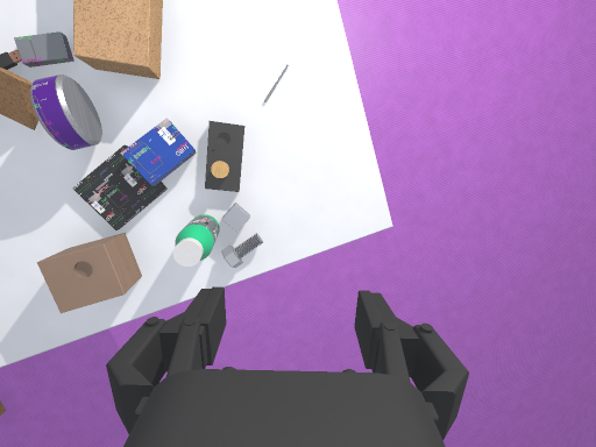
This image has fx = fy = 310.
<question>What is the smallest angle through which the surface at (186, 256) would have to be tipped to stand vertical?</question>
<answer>~90°.</answer>
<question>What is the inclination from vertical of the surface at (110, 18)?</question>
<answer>~90°.</answer>
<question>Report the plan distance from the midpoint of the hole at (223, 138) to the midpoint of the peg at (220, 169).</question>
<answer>~4.4 cm.</answer>
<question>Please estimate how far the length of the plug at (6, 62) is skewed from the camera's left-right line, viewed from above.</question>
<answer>~26°.</answer>
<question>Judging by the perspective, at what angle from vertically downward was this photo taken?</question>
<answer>~14°.</answer>
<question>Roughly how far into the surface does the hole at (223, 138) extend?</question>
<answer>~0.5 cm.</answer>
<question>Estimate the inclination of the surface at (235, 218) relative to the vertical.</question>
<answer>~90°.</answer>
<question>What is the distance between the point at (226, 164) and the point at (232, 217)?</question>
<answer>~7.6 cm.</answer>
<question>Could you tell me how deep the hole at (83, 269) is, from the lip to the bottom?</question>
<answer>~0.7 cm.</answer>
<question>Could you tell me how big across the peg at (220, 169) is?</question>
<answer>~2.4 cm.</answer>
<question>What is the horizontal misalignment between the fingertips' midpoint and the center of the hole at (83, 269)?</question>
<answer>~23.7 cm.</answer>
